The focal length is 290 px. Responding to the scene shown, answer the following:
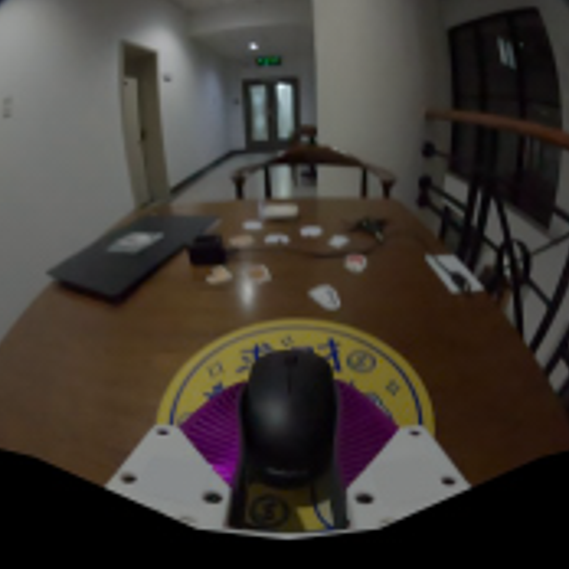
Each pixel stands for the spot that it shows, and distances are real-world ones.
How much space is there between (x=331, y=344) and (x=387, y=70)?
4.952 ft

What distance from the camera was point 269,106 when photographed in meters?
5.719

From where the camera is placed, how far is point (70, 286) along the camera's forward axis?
1.251ft

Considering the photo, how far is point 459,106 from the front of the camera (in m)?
4.001

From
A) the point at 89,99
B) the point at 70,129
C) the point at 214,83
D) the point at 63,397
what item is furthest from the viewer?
the point at 214,83

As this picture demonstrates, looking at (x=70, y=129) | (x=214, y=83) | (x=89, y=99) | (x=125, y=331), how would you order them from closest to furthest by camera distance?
1. (x=125, y=331)
2. (x=70, y=129)
3. (x=89, y=99)
4. (x=214, y=83)

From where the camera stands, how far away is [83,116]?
1.621 meters

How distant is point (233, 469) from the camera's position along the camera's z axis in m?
0.082

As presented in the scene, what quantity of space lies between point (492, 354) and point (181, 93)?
4.659 m

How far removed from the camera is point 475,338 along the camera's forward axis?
25.8 cm

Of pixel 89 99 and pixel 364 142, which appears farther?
pixel 89 99

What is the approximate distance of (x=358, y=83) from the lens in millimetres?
1226

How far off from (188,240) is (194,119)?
4691mm

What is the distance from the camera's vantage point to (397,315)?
0.991ft

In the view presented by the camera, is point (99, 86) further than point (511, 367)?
Yes

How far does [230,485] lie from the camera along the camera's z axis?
7.3 centimetres

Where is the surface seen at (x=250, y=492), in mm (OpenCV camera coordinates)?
(-23, 136, 150)

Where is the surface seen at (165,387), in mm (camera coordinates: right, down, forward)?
(-107, 92, 229)

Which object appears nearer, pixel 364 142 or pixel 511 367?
pixel 511 367

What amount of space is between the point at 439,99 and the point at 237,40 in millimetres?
4733

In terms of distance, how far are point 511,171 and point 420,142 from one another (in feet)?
11.303

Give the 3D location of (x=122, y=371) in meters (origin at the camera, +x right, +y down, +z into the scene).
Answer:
(-0.161, 0.087, 0.243)

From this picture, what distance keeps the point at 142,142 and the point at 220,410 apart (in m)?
3.989
